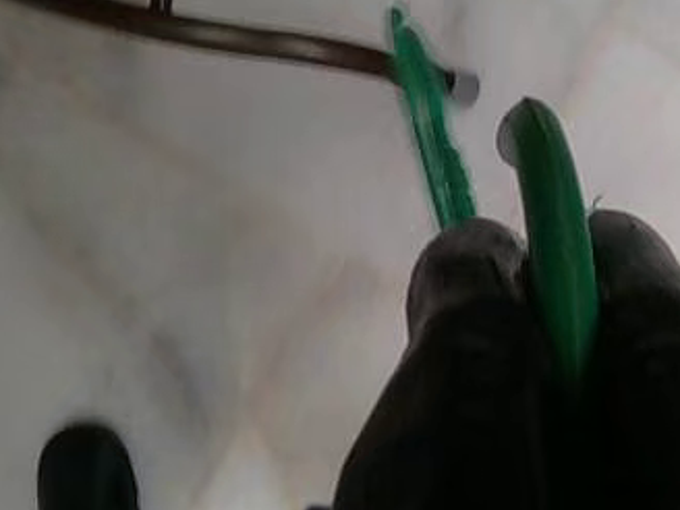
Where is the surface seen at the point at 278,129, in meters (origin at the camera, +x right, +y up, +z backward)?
(-0.047, 0.101, -0.670)

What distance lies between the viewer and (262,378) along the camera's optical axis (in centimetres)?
66.2

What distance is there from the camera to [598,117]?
2.074 feet

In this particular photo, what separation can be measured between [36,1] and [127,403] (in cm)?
31.6

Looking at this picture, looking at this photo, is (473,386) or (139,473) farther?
(139,473)

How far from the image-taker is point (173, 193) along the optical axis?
68.1cm

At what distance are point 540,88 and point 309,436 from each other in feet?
1.066

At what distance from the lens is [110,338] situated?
2.236ft

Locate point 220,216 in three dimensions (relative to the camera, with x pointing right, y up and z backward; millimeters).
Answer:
(-92, 31, -674)

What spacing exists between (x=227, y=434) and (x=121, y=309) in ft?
0.421

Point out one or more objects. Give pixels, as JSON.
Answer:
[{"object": "thin green plastic hanger", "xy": [548, 185]}]

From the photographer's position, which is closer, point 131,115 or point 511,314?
point 511,314

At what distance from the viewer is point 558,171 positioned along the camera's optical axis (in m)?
0.079

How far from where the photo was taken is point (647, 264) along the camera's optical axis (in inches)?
2.90

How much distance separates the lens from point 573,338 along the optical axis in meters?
0.068

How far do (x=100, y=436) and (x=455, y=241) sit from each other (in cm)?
63.3

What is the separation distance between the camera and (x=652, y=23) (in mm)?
630
